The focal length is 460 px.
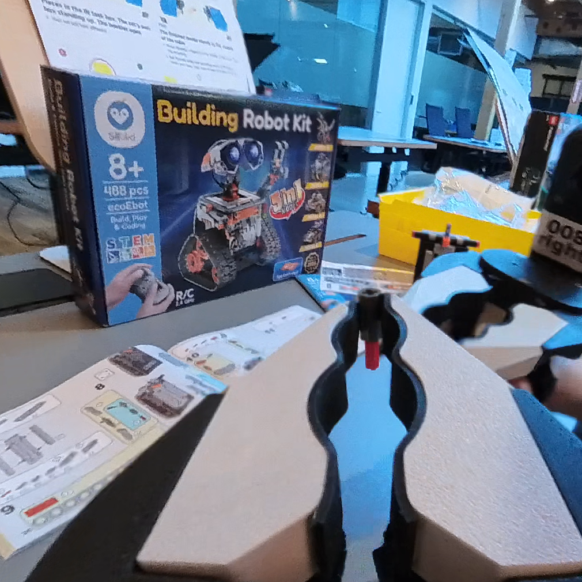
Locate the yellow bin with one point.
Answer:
(441, 219)

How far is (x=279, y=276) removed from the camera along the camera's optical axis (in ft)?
2.141

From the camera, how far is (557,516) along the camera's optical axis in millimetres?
60

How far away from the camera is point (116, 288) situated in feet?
1.634

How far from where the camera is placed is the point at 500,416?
0.080m

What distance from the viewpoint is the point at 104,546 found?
6.9 centimetres

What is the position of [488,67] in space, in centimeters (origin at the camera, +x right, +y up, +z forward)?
(62.3, 67.4, 142.8)

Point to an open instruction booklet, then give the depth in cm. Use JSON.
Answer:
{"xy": [90, 427], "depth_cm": 34.8}

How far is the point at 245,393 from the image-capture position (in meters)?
0.097

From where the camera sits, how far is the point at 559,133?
1162 mm

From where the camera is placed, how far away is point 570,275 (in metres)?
0.264

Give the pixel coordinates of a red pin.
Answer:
(370,353)

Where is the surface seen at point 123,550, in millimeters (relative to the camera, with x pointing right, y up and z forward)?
(-23, -38, 68)

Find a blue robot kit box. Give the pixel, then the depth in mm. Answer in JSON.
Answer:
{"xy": [204, 204], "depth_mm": 533}
